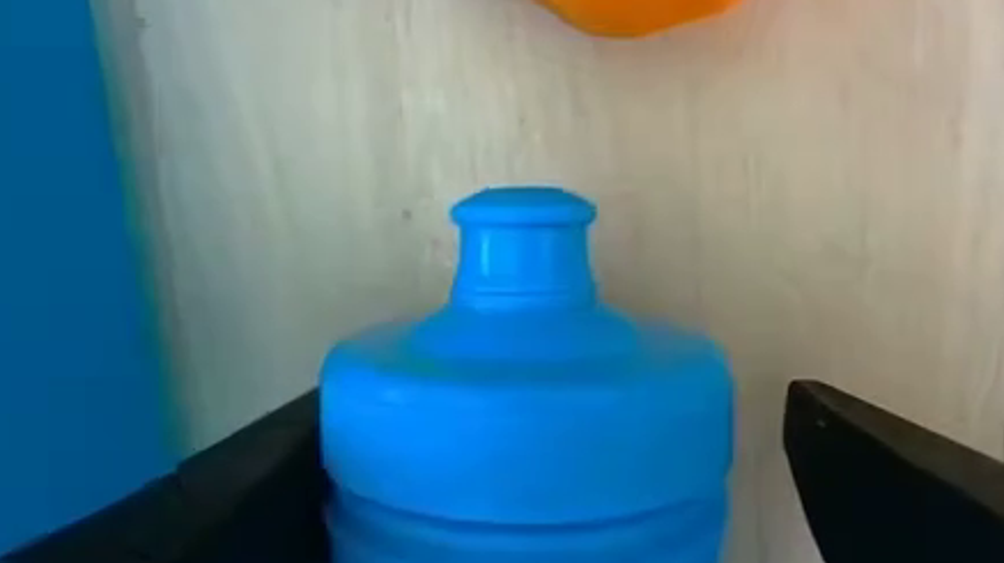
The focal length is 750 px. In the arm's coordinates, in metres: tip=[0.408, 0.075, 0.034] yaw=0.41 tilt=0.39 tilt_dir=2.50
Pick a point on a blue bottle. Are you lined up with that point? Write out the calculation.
Blue bottle: pixel (522, 483)
Where the gripper would land: (565, 413)
Error right in the image ~ 0.000 m
Error up in the image ~ 0.000 m
Image right, in the arm's axes = (cos(yaw), sin(yaw)) = (cos(0.41), sin(0.41)) = (0.917, 0.399)
Image up, in the arm's axes = (-sin(yaw), cos(yaw)) = (-0.399, 0.917)
Move = error right * image right + error up * image up = 0.000 * (0.917, 0.399) + 0.000 * (-0.399, 0.917) = (0.000, 0.000) m
Target = tip + move = (0.408, 0.075) + (0.000, 0.000) = (0.408, 0.075) m
Distance to move = sqrt(0.000**2 + 0.000**2) = 0.000 m
Lined up (within 0.02 m)? 0.000 < 0.02, so yes
